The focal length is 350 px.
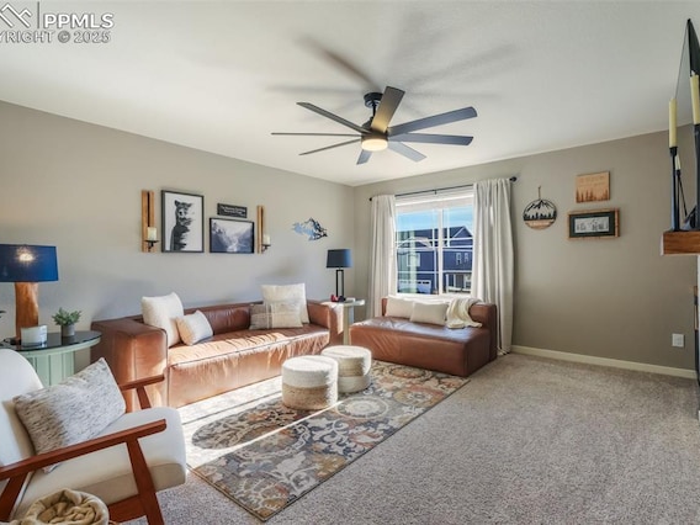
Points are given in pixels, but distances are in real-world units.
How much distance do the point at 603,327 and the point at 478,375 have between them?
5.34 feet

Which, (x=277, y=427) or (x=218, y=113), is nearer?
(x=277, y=427)

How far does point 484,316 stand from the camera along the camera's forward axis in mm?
4162

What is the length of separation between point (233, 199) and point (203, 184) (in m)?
0.41

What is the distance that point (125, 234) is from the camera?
11.8 ft

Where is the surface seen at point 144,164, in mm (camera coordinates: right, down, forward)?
(-2143, -1025, 3725)

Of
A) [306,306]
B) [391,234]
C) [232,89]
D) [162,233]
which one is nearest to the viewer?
[232,89]

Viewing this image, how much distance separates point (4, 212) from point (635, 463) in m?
4.85

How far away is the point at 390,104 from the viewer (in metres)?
2.33

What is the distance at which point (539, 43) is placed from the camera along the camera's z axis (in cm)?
216

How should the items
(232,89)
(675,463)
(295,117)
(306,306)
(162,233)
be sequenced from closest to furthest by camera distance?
(675,463) < (232,89) < (295,117) < (162,233) < (306,306)

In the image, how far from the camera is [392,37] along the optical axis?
2.09 meters

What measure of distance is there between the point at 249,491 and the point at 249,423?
804mm

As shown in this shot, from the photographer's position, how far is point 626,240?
3.86m

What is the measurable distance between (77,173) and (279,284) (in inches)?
103

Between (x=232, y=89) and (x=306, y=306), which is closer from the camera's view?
(x=232, y=89)

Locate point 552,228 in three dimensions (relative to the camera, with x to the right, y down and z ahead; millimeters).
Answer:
(2511, -419, 4351)

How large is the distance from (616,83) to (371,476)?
328cm

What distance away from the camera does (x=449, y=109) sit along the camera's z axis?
3080 mm

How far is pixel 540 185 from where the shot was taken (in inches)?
174

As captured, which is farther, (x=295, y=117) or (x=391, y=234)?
(x=391, y=234)

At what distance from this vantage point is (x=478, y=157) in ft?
15.1

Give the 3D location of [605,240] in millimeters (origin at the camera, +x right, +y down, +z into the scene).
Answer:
(2909, -245, 3991)
